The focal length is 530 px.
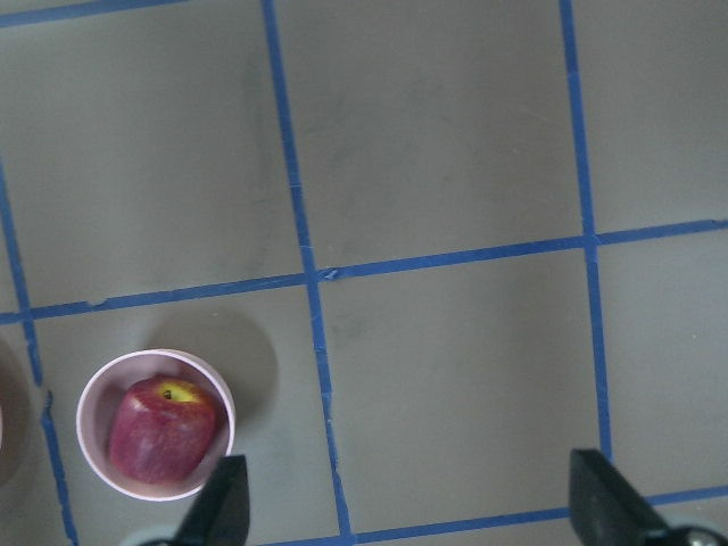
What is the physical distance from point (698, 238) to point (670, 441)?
17.9 centimetres

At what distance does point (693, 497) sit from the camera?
0.469 metres

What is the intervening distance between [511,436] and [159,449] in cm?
28.8

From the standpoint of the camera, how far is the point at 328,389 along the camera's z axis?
1.491ft

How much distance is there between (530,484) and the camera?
466 mm

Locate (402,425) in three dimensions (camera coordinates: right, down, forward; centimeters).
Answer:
(3.2, 13.1, 45.8)

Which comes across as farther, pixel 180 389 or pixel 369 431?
pixel 369 431

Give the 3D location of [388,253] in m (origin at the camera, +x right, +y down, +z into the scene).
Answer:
(0.019, -0.018, 0.441)

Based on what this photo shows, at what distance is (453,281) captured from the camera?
1.455 feet

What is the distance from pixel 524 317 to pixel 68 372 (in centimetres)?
39.3

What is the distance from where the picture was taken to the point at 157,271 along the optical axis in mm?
442

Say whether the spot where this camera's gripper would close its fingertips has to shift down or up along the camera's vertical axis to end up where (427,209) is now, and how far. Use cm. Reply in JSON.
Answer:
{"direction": "up", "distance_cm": 11.2}

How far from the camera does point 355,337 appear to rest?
0.449 meters

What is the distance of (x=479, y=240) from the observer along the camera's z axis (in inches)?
17.32

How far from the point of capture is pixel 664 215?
0.439 meters

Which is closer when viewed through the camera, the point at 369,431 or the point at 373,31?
the point at 373,31

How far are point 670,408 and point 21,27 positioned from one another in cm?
62.7

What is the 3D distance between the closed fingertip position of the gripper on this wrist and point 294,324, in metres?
0.297

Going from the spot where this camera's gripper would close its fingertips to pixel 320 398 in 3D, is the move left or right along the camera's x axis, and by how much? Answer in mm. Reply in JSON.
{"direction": "left", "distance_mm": 51}

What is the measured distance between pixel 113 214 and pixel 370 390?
260 mm

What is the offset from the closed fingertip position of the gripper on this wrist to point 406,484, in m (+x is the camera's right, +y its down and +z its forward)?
(0.024, 0.126, 0.304)

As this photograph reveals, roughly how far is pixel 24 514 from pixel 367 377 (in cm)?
33.2

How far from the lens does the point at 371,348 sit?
0.450 metres

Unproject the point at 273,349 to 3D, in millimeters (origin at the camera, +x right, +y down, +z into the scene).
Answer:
(-78, 64, 450)

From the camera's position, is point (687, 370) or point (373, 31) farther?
point (687, 370)
